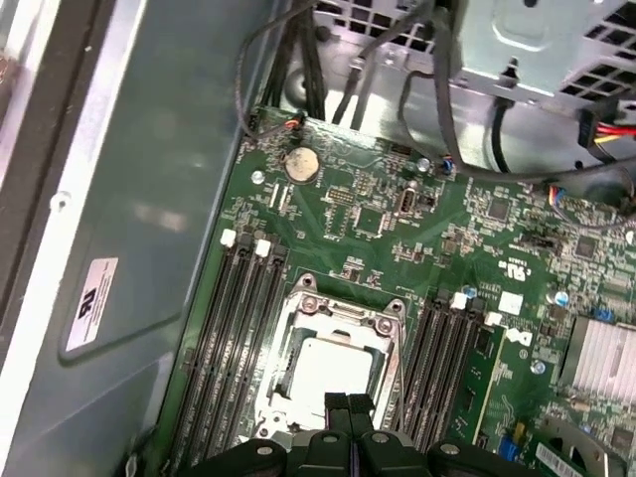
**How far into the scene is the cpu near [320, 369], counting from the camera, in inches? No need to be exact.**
~9 in.

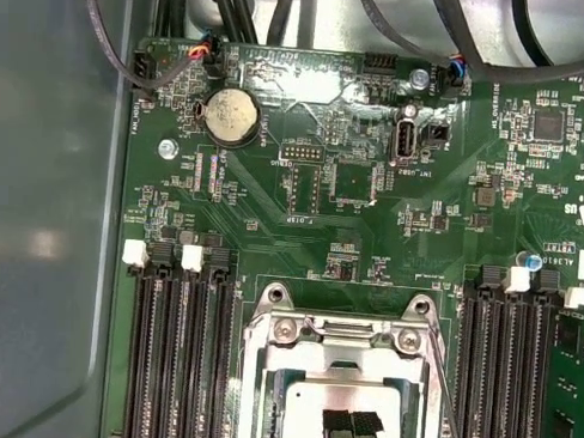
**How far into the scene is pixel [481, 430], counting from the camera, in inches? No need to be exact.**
~7 in.

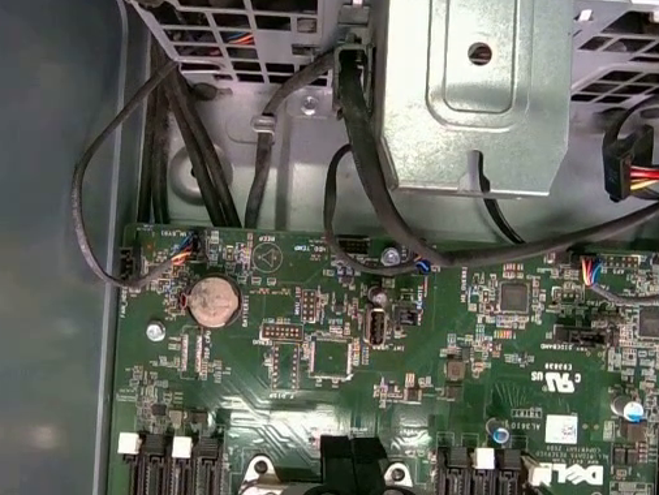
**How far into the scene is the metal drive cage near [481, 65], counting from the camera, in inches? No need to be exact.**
~5 in.

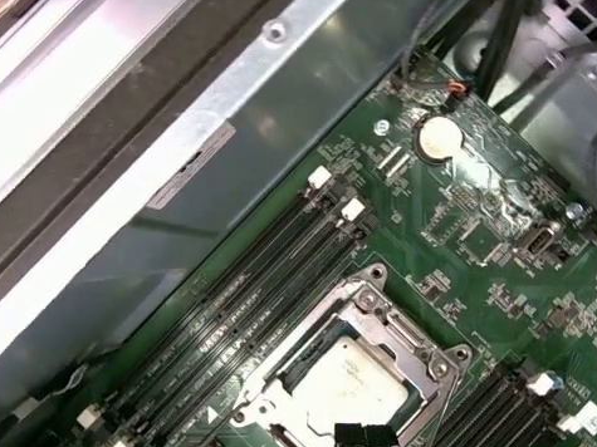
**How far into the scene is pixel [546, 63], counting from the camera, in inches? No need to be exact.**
~10 in.

